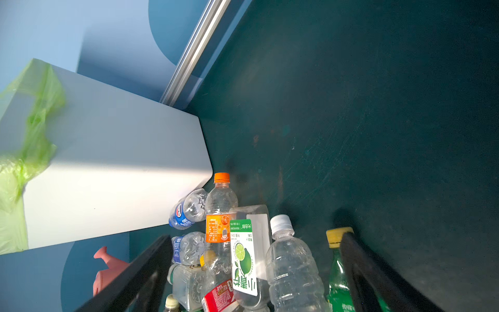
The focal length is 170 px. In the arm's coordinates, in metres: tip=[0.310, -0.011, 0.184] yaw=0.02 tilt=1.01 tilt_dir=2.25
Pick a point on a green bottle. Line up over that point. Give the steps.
Green bottle: pixel (338, 298)
Spot straight below the gripper: (345, 216)
Offset right in the image ≈ -0.008 m
Offset up in the image ≈ -0.074 m
Image right, in the arm's axes = (cos(yaw), sin(yaw)) = (cos(0.02), sin(0.02)) = (1.000, 0.020)
Image up, in the arm's axes = (-sin(yaw), cos(yaw)) = (-0.020, 1.000)
Move = offset right · image right + offset up · image up = -0.008 · (1.000, 0.020) + (-0.074) · (-0.020, 1.000) = (-0.007, -0.074) m
Target = tip + move = (0.310, -0.011) + (-0.007, -0.074) = (0.303, -0.085) m
Distance to move = √((-0.007)² + (-0.074)²) = 0.074 m
Lined up to begin with (within 0.02 m)? 0.074 ≥ 0.02, so no
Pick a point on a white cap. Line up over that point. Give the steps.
White cap: pixel (279, 222)
Spot straight below the gripper: (345, 216)
Offset right in the image ≈ -0.079 m
Offset up in the image ≈ -0.010 m
Image right, in the arm's axes = (cos(yaw), sin(yaw)) = (cos(0.02), sin(0.02)) = (1.000, 0.020)
Image up, in the arm's axes = (-sin(yaw), cos(yaw)) = (-0.020, 1.000)
Move = offset right · image right + offset up · image up = -0.079 · (1.000, 0.020) + (-0.010) · (-0.020, 1.000) = (-0.079, -0.012) m
Target = tip + move = (0.310, -0.011) + (-0.079, -0.012) = (0.231, -0.023) m
Distance to move = √((-0.079)² + (-0.012)²) = 0.080 m
Lined up to begin with (within 0.02 m)? 0.080 ≥ 0.02, so no
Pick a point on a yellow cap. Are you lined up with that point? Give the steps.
Yellow cap: pixel (335, 234)
Spot straight below the gripper: (345, 216)
Offset right in the image ≈ -0.005 m
Offset up in the image ≈ -0.016 m
Image right, in the arm's axes = (cos(yaw), sin(yaw)) = (cos(0.02), sin(0.02)) = (1.000, 0.020)
Image up, in the arm's axes = (-sin(yaw), cos(yaw)) = (-0.020, 1.000)
Move = offset right · image right + offset up · image up = -0.005 · (1.000, 0.020) + (-0.016) · (-0.020, 1.000) = (-0.005, -0.016) m
Target = tip + move = (0.310, -0.011) + (-0.005, -0.016) = (0.305, -0.027) m
Distance to move = √((-0.005)² + (-0.016)²) = 0.017 m
Lined up (within 0.02 m)? 0.017 < 0.02, so yes
